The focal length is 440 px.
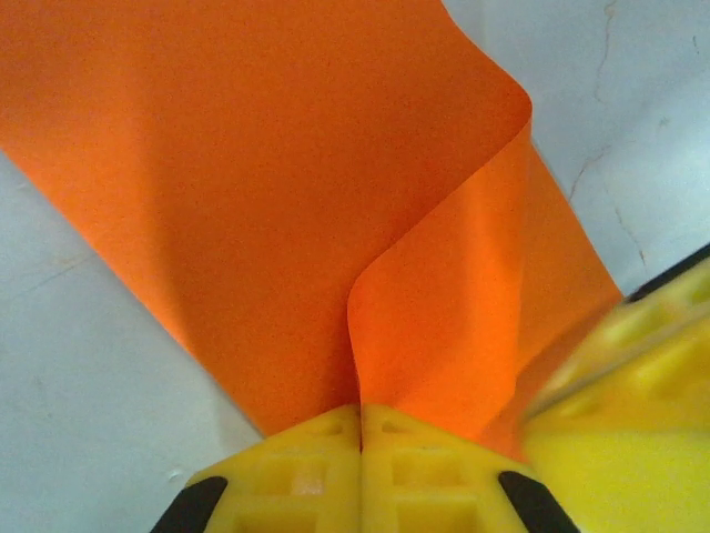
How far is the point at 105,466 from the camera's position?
7.6 centimetres

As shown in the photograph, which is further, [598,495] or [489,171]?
[489,171]

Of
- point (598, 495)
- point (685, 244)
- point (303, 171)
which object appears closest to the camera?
point (598, 495)

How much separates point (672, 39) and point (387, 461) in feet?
0.545

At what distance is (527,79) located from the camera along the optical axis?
0.390 feet

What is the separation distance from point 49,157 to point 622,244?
5.77 inches

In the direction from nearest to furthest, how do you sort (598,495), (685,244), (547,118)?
(598,495) → (547,118) → (685,244)

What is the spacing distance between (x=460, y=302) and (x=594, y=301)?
48 millimetres

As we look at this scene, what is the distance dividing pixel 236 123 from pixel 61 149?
0.031 meters

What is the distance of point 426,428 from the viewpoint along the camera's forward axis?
3.11 inches

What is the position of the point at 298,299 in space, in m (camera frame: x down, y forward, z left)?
(0.007, 0.091, 0.012)

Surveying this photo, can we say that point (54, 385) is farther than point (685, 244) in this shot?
No

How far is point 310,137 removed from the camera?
0.307ft

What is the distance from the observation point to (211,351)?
8.4cm

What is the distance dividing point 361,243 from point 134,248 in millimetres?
45

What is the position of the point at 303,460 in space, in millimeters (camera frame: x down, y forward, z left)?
(32, 72, 9)

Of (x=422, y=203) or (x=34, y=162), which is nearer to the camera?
(x=34, y=162)

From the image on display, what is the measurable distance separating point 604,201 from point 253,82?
0.105 meters

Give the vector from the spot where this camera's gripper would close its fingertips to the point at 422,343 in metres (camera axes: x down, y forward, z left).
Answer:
(-0.017, 0.007, -0.014)

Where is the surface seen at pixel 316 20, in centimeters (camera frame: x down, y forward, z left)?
(-5.4, 9.5, 0.9)

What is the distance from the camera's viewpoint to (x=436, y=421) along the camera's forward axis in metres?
0.102

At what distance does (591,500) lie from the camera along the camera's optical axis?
64 millimetres

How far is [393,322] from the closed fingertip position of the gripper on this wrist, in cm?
2.4

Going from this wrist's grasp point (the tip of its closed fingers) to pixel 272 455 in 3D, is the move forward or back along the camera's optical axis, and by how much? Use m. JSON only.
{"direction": "back", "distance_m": 0.023}

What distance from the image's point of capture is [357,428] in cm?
7.9

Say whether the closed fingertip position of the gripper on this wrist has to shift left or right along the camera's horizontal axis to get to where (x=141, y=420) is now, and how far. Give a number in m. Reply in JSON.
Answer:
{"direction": "left", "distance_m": 0.041}

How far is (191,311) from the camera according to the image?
0.083 m
